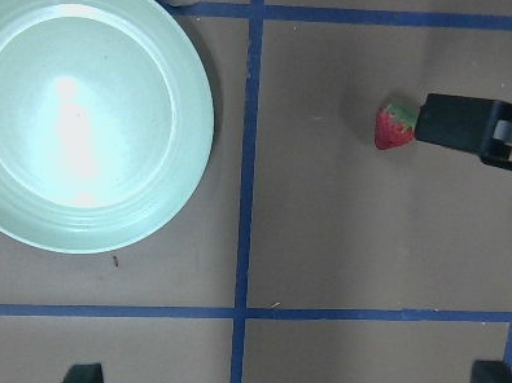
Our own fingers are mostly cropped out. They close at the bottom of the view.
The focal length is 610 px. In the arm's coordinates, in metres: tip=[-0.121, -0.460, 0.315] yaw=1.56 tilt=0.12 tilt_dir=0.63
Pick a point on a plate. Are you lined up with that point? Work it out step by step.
Plate: at (69, 95)
Spot straight below the gripper: (236, 156)
Gap right in the picture: about -0.118 m
Gap up in the picture: about 0.050 m
Picture right, in the arm's axes = (cos(yaw), sin(yaw)) = (cos(1.56), sin(1.56)) = (0.011, 1.000)
Picture up, in the arm's axes = (-sin(yaw), cos(yaw)) = (-1.000, 0.011)
Move = gap right * picture right + gap up * picture up = -0.118 * (0.011, 1.000) + 0.050 * (-1.000, 0.011) = (-0.051, -0.117) m
New position = tip + move = (-0.121, -0.460) + (-0.051, -0.117) = (-0.172, -0.577) m
Length of the move = sqrt((-0.051)^2 + (-0.117)^2) = 0.128 m
Lined up (within 0.02 m)? 0.128 >= 0.02, so no
